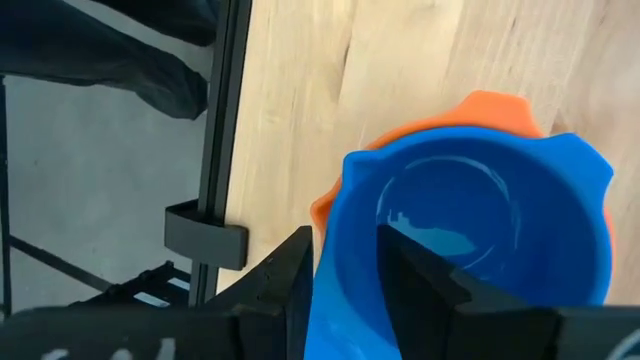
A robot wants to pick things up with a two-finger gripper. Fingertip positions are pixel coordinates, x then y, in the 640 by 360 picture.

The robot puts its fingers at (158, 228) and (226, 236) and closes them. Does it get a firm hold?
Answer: No

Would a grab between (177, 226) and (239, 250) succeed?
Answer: No

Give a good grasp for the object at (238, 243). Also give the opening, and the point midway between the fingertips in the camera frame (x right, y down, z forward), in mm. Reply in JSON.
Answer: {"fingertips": [[203, 273], [209, 200]], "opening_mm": 49, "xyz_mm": [-68, 34, 200]}

